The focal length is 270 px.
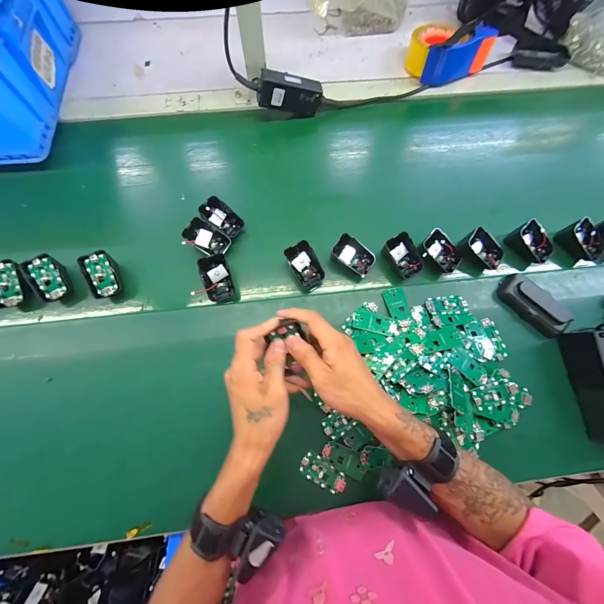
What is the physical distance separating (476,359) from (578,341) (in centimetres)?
14.9

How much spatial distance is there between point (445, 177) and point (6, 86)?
75.5 cm

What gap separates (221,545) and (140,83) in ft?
2.631

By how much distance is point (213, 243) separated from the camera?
44.9cm

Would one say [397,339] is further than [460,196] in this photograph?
No

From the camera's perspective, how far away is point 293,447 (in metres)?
0.382

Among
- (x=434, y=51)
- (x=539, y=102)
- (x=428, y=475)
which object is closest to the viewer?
(x=428, y=475)

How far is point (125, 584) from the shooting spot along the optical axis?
1.618 feet

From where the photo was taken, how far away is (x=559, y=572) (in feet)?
0.757

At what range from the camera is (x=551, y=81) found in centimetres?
63.5

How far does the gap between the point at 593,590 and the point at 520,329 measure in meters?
0.310

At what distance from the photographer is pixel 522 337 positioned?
1.413 feet

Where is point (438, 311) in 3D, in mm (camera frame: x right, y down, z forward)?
(212, 14, 424)

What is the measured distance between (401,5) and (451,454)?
0.865 m

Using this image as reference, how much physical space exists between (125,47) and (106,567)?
1.046 metres

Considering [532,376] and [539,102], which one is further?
[539,102]

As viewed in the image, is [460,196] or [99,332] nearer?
[99,332]

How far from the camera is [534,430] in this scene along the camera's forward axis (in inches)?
16.10

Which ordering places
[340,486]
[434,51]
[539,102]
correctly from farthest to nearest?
[539,102] > [434,51] > [340,486]

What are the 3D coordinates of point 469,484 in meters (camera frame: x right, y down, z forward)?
(0.176, 0.191, 0.287)

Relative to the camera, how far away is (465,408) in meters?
0.367

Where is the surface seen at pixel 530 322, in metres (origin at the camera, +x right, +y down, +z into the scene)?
(0.358, 0.032, 0.427)

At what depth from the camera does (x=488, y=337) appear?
419 mm
